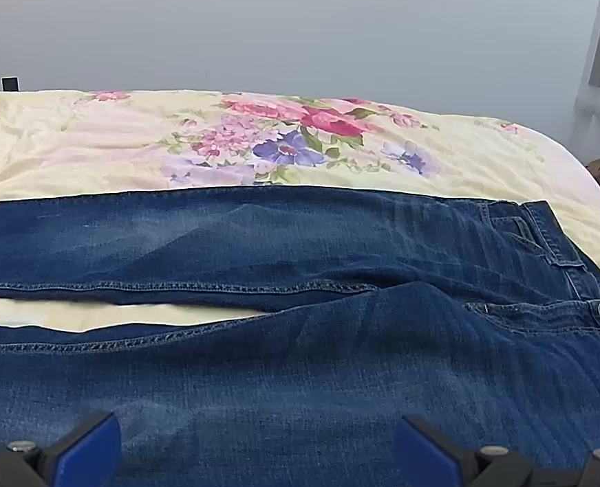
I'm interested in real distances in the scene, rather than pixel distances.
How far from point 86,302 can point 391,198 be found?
1.223 ft

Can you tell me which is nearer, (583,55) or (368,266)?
(368,266)

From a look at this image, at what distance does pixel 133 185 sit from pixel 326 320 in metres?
0.36

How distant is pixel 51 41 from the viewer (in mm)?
1901

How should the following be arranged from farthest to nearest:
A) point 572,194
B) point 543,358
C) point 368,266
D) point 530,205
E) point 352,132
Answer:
point 352,132, point 572,194, point 530,205, point 368,266, point 543,358

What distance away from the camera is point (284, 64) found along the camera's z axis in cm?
197.3

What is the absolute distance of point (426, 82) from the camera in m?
1.99

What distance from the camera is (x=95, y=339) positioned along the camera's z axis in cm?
39.8

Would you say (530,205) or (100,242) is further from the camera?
(530,205)

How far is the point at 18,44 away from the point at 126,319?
6.741 ft

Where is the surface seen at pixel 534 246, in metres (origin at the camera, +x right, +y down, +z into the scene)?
(0.276, -0.002, 0.560)

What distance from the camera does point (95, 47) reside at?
1.93m

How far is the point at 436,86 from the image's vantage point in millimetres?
1999

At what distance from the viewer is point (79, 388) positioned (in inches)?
14.14

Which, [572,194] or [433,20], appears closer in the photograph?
[572,194]

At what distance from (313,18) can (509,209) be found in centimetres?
149.1

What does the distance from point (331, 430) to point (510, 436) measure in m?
0.14

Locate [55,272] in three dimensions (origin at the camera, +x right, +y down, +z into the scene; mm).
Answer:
(-246, 25, 477)

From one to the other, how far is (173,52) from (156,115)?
49.60 inches

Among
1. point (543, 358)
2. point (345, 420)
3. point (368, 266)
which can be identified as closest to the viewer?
point (345, 420)

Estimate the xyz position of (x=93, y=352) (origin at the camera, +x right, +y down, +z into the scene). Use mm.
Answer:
(-164, 85, 378)

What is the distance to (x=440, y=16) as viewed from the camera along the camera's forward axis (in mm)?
1842

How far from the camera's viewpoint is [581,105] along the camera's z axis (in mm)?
2006
